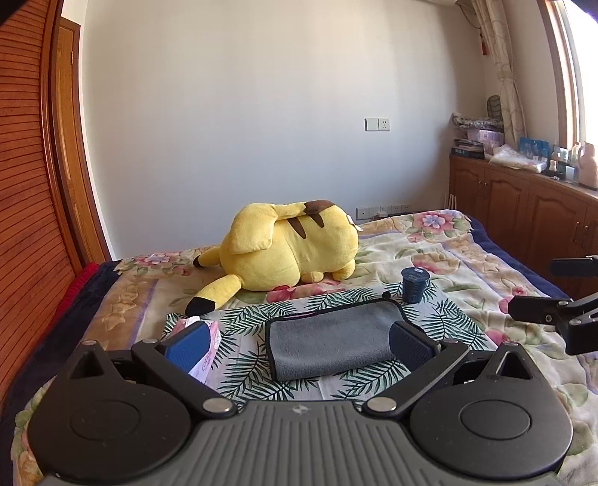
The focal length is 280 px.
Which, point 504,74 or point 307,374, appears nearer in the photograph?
point 307,374

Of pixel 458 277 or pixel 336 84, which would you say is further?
pixel 336 84

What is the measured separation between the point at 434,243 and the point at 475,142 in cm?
108.2

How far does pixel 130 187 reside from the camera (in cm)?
147.8

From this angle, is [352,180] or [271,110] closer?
[271,110]

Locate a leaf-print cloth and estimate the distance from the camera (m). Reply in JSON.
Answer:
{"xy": [239, 318], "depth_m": 0.594}

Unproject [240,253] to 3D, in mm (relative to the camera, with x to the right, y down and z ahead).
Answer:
(-145, -12, 658)

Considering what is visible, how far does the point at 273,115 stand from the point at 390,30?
988 millimetres

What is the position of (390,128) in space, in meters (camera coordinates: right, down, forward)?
(0.558, -0.819, 1.561)

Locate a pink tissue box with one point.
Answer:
(213, 344)

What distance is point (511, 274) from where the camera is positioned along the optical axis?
665 mm

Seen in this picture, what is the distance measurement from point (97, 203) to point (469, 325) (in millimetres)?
2008

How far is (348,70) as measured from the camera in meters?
1.378

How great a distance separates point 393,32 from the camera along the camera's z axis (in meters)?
1.275

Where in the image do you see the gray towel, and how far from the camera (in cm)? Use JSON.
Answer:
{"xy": [333, 342], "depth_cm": 49.3}

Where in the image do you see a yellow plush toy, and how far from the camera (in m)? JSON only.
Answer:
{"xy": [288, 245], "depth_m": 0.712}

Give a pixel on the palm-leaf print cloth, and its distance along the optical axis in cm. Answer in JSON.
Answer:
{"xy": [243, 359], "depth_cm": 48.1}

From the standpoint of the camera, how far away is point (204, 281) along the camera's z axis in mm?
784

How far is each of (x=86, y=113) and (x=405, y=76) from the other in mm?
2077

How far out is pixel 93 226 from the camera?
139.8 centimetres

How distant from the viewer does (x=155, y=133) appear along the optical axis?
54.00 inches

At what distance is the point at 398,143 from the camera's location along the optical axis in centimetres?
160.9

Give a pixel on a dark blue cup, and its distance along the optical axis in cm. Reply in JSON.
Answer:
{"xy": [414, 285], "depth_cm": 57.2}
